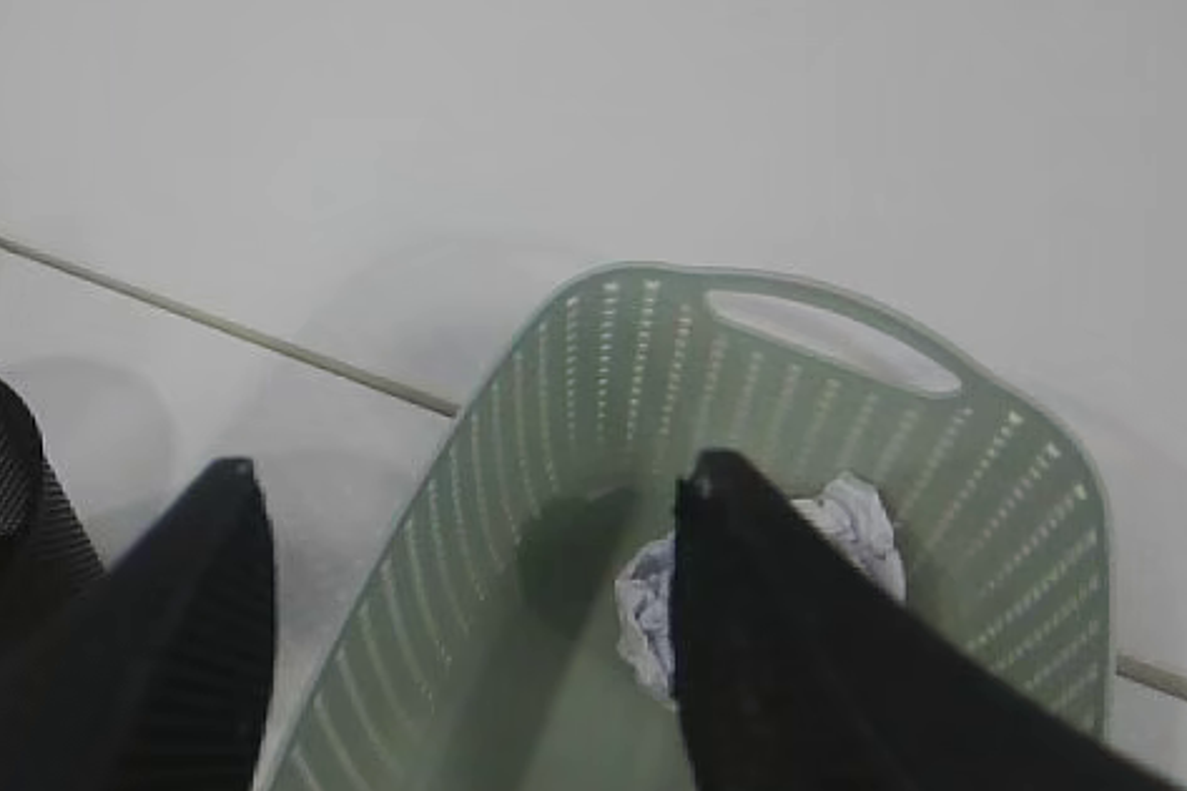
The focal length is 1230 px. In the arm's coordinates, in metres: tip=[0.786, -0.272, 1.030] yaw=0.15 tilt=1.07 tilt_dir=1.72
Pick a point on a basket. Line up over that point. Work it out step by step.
Basket: pixel (475, 737)
Spot straight below the gripper: below the image
Error right in the image ~ 0.006 m
Error up in the image ~ 0.042 m
Image right, in the arm's axes = (cos(yaw), sin(yaw)) = (cos(0.15), sin(0.15)) = (0.989, 0.149)
Image up, in the arm's axes = (-sin(yaw), cos(yaw)) = (-0.149, 0.989)
Move = error right * image right + error up * image up = 0.006 * (0.989, 0.149) + 0.042 * (-0.149, 0.989) = (0.000, 0.042) m
New position = tip + move = (0.786, -0.272) + (0.000, 0.042) = (0.786, -0.230) m
Length of the move = sqrt(0.000**2 + 0.042**2) = 0.042 m
Lined up to begin with (within 0.02 m)? 0.042 >= 0.02, so no
